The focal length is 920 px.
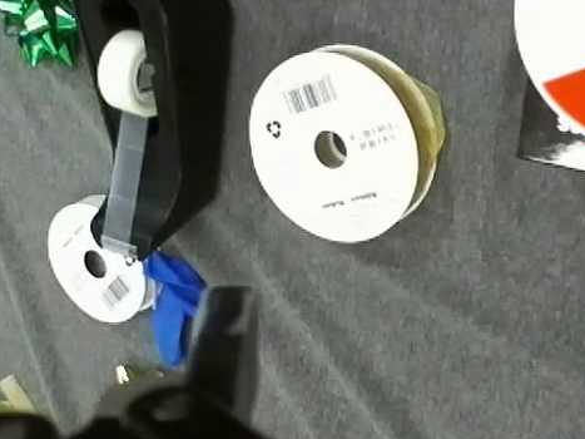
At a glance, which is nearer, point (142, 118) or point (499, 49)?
point (499, 49)

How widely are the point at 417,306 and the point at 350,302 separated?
4.4 centimetres

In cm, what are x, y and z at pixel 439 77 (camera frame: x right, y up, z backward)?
(7.3, 7.1, -45.6)

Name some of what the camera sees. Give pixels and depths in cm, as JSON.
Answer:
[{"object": "worktop", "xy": [465, 348], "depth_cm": 49.8}, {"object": "flat white ribbon spool", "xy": [85, 284], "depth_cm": 63.2}, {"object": "black plastic tape dispenser", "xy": [196, 70], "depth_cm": 49.8}, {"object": "shiny green gift bow", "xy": [39, 8], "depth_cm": 56.1}]

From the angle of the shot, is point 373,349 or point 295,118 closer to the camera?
point 295,118

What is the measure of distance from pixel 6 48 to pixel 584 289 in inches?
16.01

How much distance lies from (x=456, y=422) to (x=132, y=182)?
227 mm

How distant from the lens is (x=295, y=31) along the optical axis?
49.5 cm

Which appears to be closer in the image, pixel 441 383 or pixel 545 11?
pixel 545 11

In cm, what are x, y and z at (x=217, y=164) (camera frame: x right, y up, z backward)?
(-4.4, 3.2, -55.0)

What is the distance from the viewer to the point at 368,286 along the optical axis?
20.51 inches

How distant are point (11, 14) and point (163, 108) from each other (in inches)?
5.73

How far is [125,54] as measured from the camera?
483mm

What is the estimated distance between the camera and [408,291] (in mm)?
506

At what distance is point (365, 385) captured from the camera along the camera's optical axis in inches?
21.50

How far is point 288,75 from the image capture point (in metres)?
0.48

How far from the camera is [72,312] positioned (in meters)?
0.68

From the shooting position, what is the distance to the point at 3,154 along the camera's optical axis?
2.176 feet
